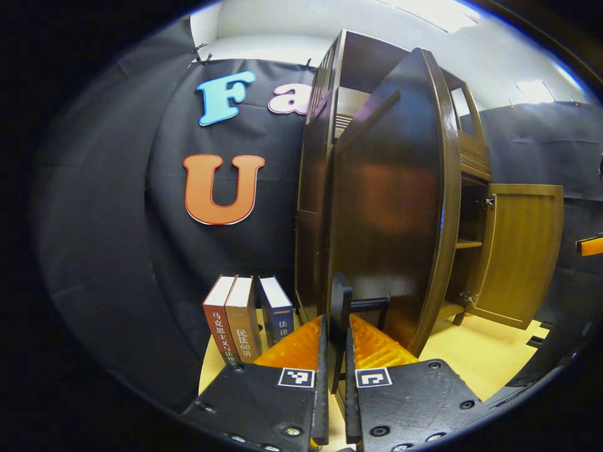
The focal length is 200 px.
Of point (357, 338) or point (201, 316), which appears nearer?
point (357, 338)

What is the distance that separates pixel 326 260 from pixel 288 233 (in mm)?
448

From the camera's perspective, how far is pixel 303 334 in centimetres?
11.0

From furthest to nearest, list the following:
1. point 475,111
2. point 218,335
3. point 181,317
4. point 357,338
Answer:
point 181,317
point 475,111
point 218,335
point 357,338

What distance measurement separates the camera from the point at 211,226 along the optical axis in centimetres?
69.8

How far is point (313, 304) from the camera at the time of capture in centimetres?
38.6

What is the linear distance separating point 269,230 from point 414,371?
0.721 m

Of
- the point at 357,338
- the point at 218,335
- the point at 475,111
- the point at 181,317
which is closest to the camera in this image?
the point at 357,338

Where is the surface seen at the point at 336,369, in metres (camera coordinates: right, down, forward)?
(0.020, 0.122, 0.112)

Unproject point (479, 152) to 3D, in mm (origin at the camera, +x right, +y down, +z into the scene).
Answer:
(507, -255, 378)

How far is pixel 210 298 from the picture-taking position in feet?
1.027

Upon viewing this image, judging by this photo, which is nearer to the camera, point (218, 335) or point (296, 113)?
point (218, 335)

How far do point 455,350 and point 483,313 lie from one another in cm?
17.4

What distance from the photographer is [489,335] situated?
0.348m

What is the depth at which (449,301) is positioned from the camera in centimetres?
53.5

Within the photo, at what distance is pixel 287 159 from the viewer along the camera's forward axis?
0.742 meters

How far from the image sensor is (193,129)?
631mm

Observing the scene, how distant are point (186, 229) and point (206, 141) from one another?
0.381 m

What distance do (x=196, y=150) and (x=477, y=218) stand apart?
1029mm

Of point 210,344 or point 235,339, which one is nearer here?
point 235,339

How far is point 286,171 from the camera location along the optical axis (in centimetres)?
74.4

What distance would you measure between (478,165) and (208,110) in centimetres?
98.6

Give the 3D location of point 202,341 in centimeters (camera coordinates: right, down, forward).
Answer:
(-49.9, 59.8, 71.6)
